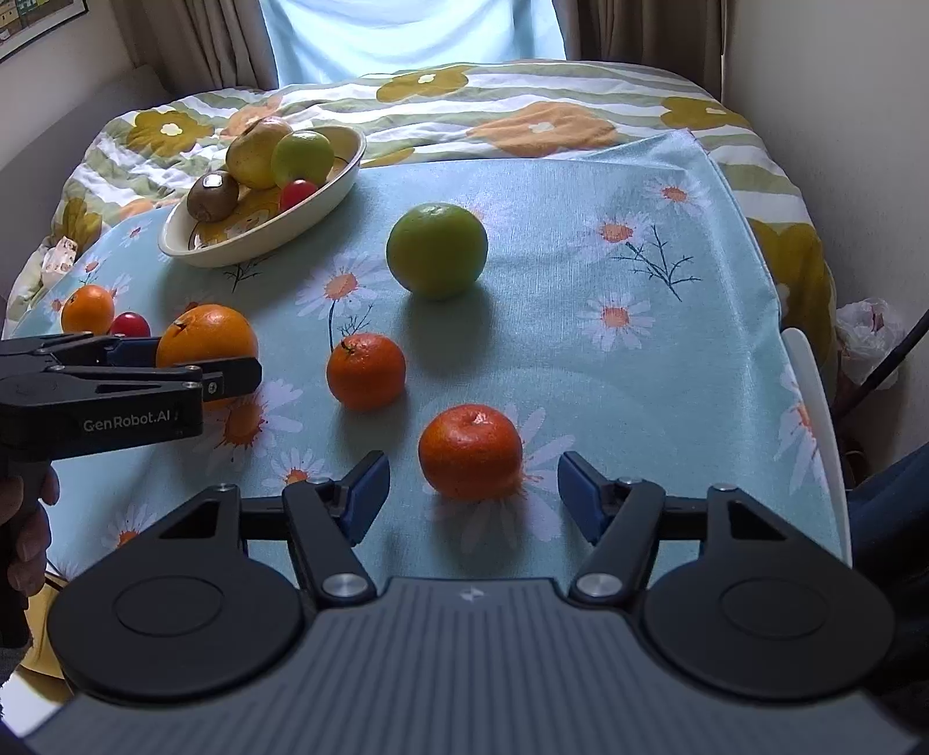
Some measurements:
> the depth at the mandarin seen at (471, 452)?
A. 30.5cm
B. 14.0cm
B
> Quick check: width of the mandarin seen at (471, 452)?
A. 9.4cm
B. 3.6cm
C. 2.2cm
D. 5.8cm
B
